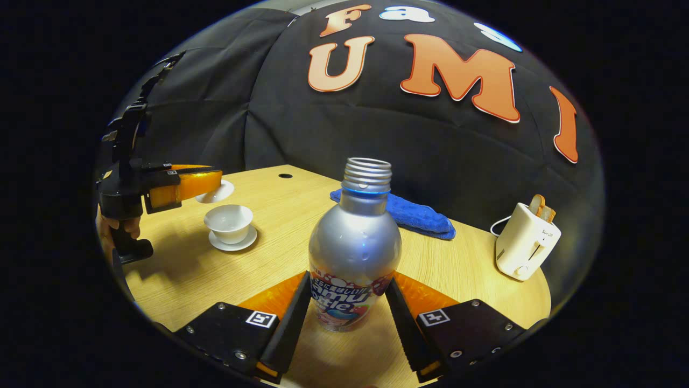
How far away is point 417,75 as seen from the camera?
0.318m

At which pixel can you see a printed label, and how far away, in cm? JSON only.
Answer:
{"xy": [344, 305], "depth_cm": 9.8}

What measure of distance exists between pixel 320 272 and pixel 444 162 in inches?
17.87

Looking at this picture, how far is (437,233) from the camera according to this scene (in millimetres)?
353

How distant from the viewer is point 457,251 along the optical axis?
0.312 meters

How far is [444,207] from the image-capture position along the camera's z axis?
0.459 metres

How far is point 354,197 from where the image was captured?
0.288ft

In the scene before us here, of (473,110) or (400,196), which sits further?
(400,196)

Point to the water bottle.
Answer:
(355,242)

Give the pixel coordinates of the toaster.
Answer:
(526,241)

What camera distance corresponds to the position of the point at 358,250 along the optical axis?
0.085m

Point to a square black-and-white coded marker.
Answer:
[261, 319]

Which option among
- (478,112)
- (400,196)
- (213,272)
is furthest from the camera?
(400,196)

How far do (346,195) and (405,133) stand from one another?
0.420 m

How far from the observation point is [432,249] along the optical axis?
318 mm

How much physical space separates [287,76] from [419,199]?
66.2cm

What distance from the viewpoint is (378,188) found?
8.6 cm

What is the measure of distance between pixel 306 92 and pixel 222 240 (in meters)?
0.541

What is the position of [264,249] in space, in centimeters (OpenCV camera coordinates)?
(-12.8, 9.1, 23.6)

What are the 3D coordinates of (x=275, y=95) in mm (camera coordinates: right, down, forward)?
(-267, -440, 497)

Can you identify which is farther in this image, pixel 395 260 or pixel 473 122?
pixel 473 122
